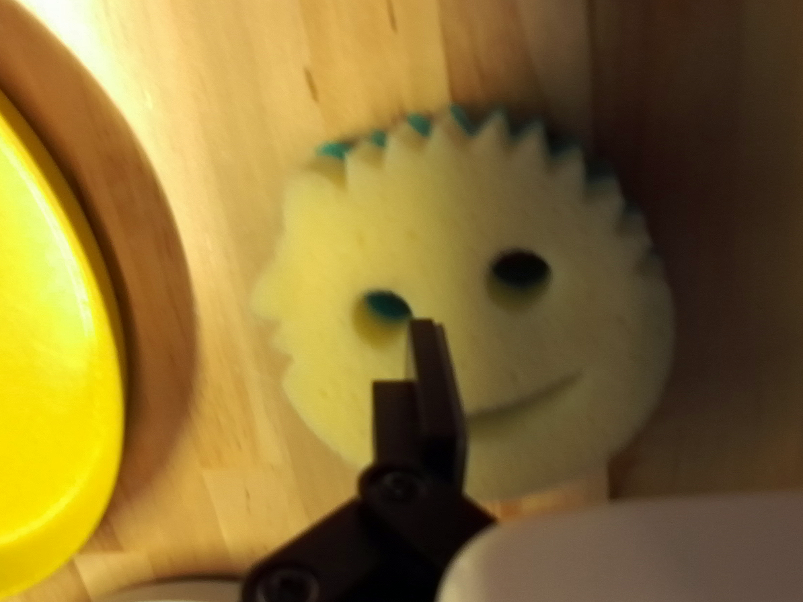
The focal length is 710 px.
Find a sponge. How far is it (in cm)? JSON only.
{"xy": [461, 228], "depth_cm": 16.1}
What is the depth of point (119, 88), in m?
0.200
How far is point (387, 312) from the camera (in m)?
0.181
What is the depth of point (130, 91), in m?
0.200
